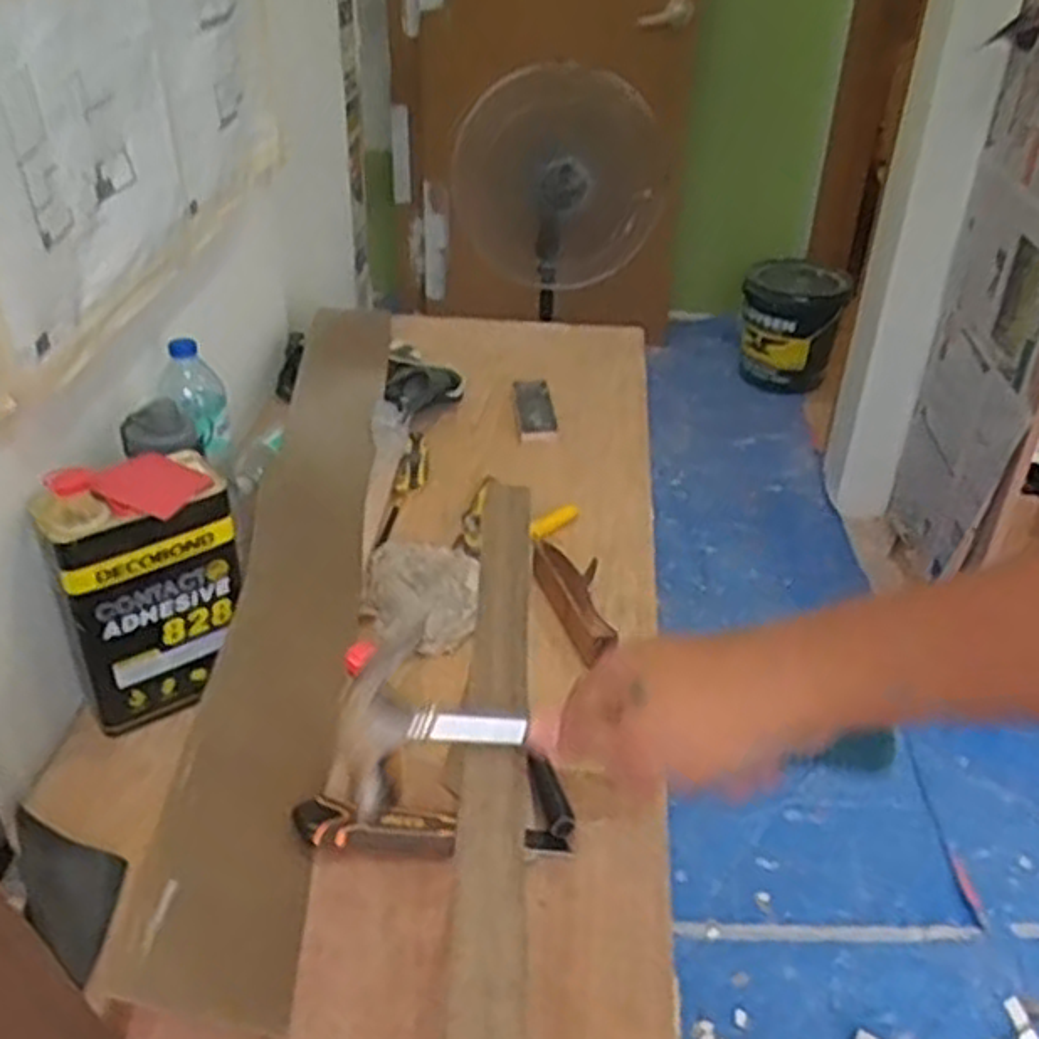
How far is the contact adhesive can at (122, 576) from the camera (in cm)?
100.7
